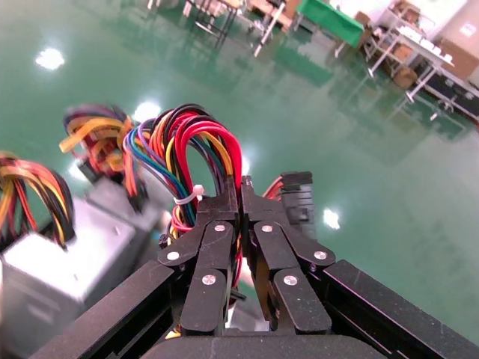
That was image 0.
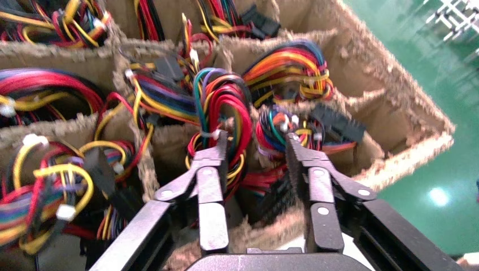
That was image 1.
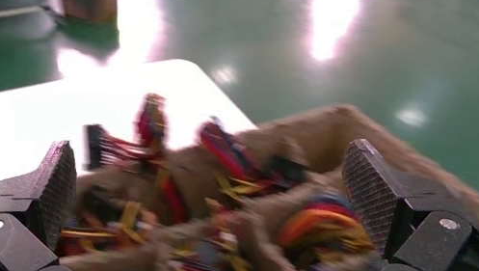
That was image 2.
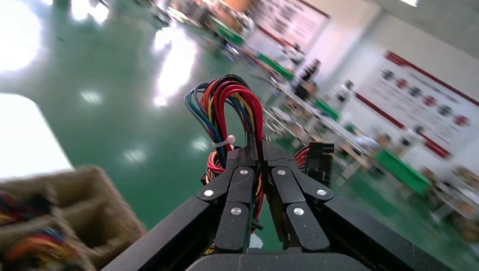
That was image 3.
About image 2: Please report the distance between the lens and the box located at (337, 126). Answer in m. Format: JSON {"result_m": 0.54}
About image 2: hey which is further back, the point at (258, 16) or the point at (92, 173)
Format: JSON {"result": "point at (258, 16)"}
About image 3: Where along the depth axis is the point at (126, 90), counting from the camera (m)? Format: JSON {"result_m": 2.55}
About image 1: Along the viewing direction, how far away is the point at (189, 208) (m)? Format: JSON {"result_m": 0.09}
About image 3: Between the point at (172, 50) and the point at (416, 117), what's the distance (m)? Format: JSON {"result_m": 5.14}
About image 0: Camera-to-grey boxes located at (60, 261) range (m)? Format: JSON {"result_m": 0.23}
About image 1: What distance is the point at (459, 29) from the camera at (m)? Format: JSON {"result_m": 2.86}
